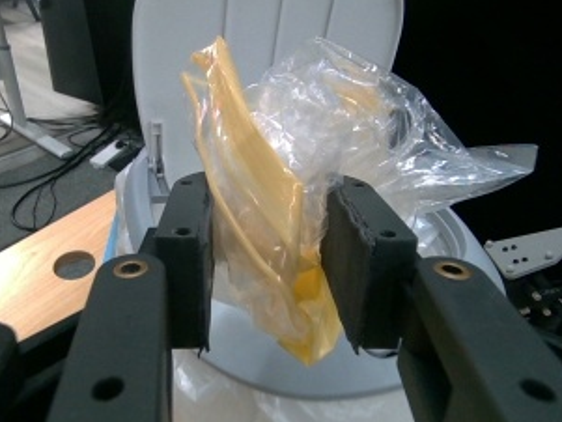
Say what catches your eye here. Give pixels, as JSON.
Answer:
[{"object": "crumpled clear-and-yellow plastic wrapper", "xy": [286, 185]}]

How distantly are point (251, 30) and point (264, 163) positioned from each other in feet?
0.50

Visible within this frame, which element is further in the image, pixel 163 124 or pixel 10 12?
pixel 10 12

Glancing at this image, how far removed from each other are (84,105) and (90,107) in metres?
0.04

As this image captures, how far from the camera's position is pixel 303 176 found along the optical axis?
0.363 feet

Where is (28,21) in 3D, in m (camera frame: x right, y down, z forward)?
(-2.020, -1.523, 3.059)

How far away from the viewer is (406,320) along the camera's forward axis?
82mm

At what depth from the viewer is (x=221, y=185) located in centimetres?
10.5

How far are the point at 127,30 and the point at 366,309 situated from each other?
71.71 inches

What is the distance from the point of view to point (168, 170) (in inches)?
9.61

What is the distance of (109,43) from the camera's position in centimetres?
160.5

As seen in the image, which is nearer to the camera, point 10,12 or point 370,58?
point 370,58

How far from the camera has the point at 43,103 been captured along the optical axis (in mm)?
2052

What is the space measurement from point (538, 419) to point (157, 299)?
0.05 metres

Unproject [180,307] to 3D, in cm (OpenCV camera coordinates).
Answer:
(-2.1, 2.0, 8.3)

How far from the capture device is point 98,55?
1620 millimetres

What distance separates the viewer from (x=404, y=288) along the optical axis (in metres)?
0.08

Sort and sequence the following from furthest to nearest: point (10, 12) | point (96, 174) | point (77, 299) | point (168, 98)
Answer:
point (10, 12), point (96, 174), point (77, 299), point (168, 98)
